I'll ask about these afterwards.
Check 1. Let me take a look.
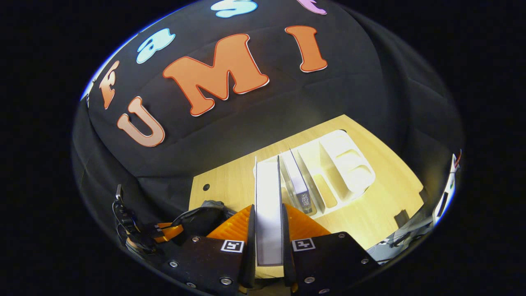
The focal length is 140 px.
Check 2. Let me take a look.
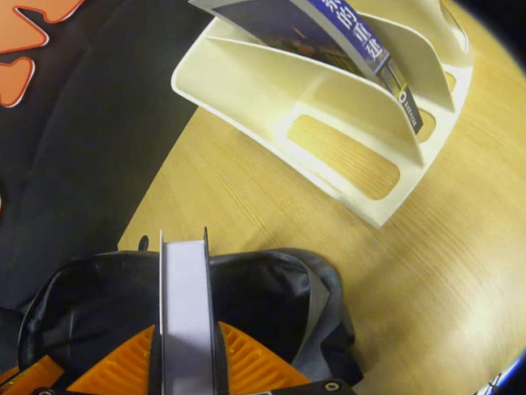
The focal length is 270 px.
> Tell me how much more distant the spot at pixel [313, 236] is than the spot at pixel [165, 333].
20.5 cm
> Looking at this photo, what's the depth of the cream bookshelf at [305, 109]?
36.6 cm
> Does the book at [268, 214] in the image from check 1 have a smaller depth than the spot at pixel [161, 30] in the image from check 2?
Yes
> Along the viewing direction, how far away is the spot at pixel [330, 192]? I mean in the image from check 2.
18.6 cm
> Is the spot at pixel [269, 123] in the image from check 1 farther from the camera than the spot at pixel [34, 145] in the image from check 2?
Yes
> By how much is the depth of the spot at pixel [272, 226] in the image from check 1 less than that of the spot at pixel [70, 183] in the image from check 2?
38.8 cm
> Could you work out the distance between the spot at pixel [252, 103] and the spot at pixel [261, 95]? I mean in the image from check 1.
5.8 cm
